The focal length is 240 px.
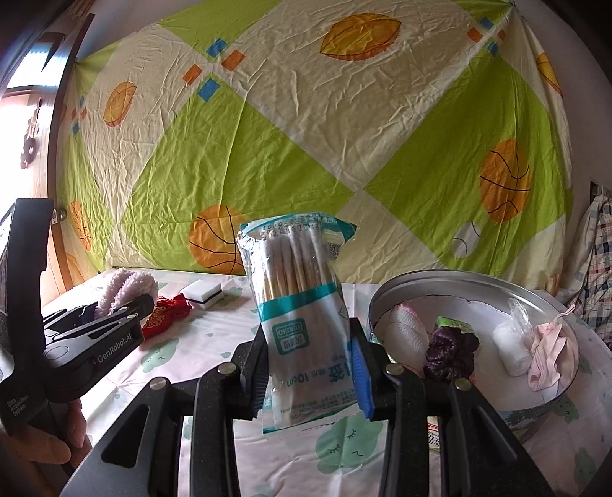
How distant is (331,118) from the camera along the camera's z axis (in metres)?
0.314

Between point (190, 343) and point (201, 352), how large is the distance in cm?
2.7

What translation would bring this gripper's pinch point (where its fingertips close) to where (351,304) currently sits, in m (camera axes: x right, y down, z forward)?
(0.065, 0.028, 0.230)

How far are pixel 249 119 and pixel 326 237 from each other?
12.72 inches

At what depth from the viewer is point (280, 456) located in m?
0.135

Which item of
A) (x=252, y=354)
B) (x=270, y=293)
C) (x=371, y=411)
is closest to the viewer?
(x=371, y=411)

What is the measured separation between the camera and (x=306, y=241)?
11.6 centimetres

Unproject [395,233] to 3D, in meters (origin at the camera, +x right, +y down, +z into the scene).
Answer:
(0.153, -0.053, 0.393)

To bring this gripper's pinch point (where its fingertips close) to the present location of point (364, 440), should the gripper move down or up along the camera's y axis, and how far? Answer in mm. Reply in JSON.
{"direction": "down", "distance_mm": 108}

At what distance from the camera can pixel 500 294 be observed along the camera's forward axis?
27.1cm

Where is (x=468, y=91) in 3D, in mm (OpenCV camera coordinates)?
(277, -298, 252)

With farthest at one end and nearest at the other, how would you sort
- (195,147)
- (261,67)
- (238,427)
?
(195,147)
(261,67)
(238,427)

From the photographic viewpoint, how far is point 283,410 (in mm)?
93

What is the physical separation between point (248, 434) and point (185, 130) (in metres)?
0.471

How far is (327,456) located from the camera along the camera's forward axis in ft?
0.444

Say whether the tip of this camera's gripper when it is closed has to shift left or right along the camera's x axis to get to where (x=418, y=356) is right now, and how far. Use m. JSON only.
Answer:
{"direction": "right", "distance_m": 0.095}

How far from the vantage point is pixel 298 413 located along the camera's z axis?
9.2 centimetres

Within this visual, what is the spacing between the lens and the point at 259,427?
162mm

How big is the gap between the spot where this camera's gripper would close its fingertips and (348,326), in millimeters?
30

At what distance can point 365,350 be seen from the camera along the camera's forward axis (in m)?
0.088

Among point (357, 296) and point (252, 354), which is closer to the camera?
point (252, 354)

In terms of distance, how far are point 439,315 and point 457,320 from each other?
0.195 ft

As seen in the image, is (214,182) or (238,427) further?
(214,182)

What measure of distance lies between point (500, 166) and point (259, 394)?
482 mm

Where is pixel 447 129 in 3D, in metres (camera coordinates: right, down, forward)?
(0.234, -0.226, 0.298)

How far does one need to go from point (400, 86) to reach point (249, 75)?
0.827 feet

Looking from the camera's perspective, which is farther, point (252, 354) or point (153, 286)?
point (153, 286)
